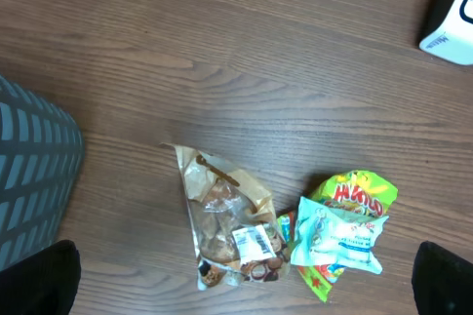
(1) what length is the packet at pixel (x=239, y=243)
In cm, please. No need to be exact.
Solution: 16 cm
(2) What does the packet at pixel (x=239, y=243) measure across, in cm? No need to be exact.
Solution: 11 cm
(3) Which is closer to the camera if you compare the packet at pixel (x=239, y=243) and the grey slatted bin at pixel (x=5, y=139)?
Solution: the grey slatted bin
